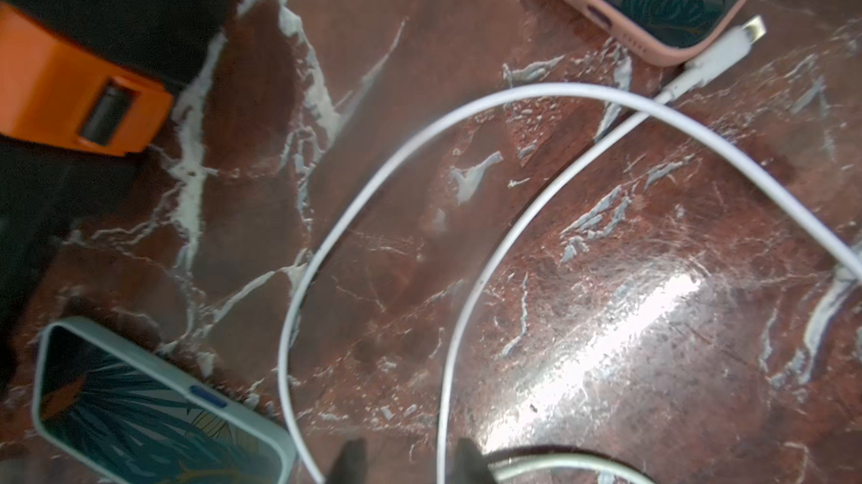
In camera coordinates, the pink-cased phone has a depth of 117 mm.
According to the wrist camera, the pink-cased phone sits relative to the claw's center line at 100 mm up.
Relative to the jaws, the side-to-side position of the pink-cased phone is 93 mm right.
